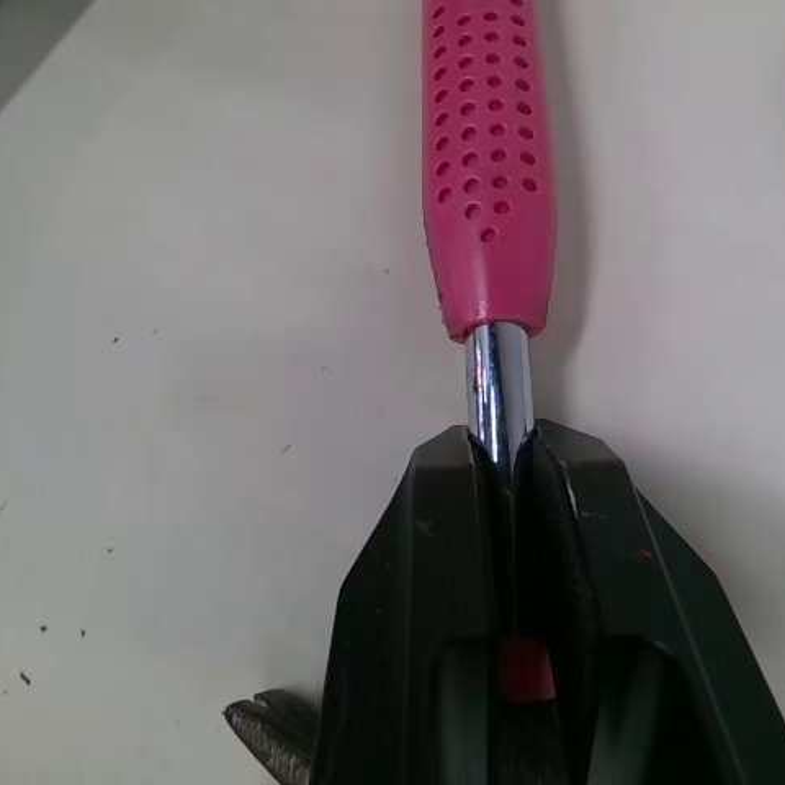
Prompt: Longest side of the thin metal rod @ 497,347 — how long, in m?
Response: 0.022 m

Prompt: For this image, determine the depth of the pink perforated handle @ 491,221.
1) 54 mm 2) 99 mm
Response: 2) 99 mm

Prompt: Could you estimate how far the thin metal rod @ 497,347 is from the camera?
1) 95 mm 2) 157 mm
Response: 1) 95 mm

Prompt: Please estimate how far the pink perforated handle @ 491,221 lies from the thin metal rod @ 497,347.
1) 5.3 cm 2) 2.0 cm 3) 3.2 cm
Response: 2) 2.0 cm

